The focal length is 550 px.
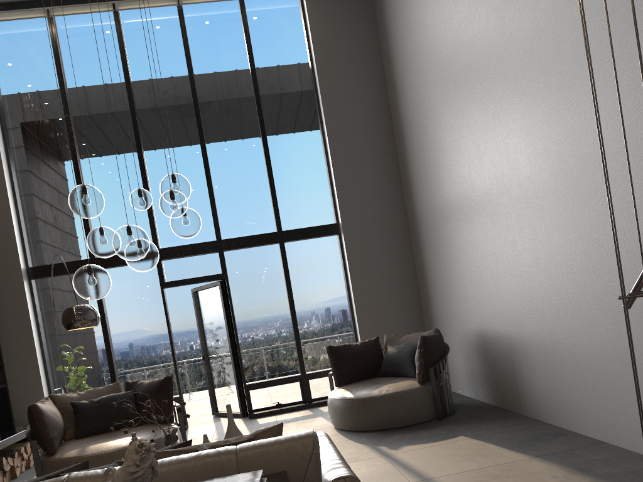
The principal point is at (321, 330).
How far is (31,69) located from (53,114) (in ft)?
2.13

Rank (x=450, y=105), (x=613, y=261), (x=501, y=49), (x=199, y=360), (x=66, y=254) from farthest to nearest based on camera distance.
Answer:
(x=199, y=360) > (x=66, y=254) > (x=450, y=105) > (x=501, y=49) > (x=613, y=261)

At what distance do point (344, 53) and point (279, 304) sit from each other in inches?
143

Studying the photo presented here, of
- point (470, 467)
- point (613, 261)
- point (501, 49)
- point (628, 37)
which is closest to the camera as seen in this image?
point (628, 37)

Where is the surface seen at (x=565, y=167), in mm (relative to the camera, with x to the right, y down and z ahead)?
(1770, -1184, 3987)

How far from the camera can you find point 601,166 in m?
3.61

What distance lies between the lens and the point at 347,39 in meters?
7.68

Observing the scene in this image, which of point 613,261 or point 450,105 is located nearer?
point 613,261

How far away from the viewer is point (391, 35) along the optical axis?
23.7ft

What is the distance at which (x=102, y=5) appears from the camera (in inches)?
290

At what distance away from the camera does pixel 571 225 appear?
4.04 m

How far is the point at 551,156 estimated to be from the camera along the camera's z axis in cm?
414

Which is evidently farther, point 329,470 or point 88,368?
point 88,368

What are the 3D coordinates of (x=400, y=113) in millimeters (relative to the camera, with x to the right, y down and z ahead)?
(1063, -2899, 7355)

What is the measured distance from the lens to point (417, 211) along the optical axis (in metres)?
7.35

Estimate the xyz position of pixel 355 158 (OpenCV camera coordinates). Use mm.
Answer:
(480, -2411, 7703)

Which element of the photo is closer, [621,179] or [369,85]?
[621,179]

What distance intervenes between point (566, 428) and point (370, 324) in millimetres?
3582

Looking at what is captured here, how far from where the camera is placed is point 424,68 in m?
6.30

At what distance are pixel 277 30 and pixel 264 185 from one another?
221cm

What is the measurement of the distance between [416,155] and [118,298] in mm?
4429

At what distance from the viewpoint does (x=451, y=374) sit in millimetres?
7106

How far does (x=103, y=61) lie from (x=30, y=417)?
5.14 meters
